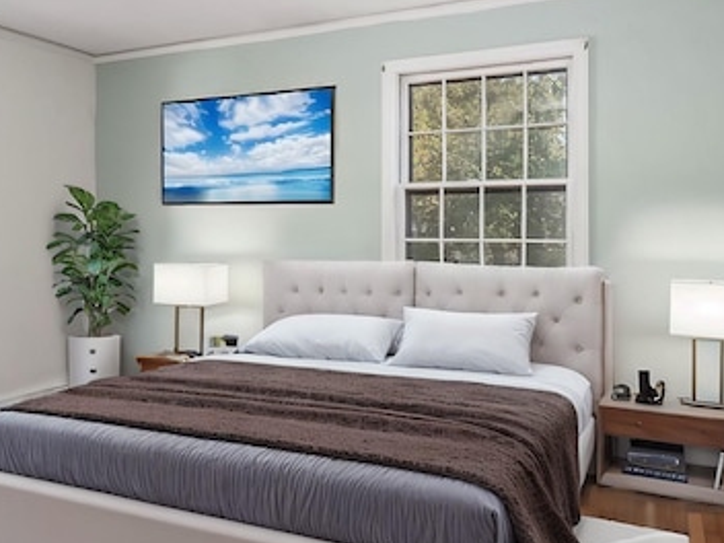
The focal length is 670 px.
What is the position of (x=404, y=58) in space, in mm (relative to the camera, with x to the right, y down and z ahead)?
(267, -1336, 4111)

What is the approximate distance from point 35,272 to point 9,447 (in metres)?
2.55

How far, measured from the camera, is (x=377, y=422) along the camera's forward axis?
2406 millimetres

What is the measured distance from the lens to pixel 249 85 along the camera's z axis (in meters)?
4.64

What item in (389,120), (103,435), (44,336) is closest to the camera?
(103,435)

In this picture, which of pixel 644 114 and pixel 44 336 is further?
pixel 44 336

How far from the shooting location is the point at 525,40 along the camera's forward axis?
12.4ft

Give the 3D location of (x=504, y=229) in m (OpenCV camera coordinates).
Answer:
(0.86, -0.26, 3.97)

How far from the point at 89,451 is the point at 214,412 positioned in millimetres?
441

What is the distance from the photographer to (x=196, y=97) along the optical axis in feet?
15.9

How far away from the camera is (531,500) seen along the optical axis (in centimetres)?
206

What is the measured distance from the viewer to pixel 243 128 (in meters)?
4.66

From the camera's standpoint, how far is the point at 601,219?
12.0ft

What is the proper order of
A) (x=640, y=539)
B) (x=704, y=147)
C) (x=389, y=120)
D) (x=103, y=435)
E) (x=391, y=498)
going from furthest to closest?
(x=389, y=120) → (x=704, y=147) → (x=640, y=539) → (x=103, y=435) → (x=391, y=498)

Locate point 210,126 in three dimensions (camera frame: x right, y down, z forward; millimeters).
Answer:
(-1080, -1047, 4778)

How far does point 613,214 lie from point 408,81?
152 cm

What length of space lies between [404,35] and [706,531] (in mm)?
3130

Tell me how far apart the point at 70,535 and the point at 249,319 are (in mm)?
2462

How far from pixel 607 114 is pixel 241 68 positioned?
8.22ft

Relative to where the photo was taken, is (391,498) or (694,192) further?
(694,192)

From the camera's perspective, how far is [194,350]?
4.78 meters

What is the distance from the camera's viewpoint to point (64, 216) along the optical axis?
4.91 meters

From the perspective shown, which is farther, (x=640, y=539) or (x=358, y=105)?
(x=358, y=105)
